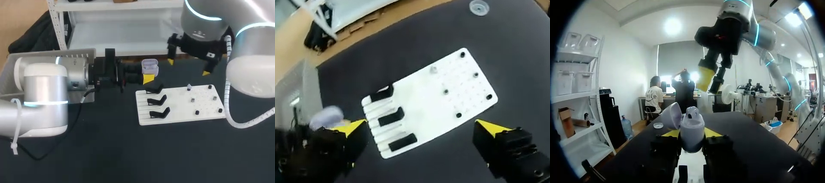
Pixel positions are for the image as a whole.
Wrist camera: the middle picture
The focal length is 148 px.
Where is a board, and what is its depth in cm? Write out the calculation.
Location: (427, 97)
Edges: (412, 73), (443, 134)
Span in pixels = √((443 - 412)² + (134 - 73)²) = 68 px
Physical span ≈ 15.9 cm
Depth = focal length × physical span / span in pixels = 148 × 15.9 / 68 = 34.6 cm
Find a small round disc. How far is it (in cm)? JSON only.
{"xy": [478, 6], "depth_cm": 41.5}
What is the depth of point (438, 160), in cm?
27.9
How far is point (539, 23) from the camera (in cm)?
36.7
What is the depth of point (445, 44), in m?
0.383
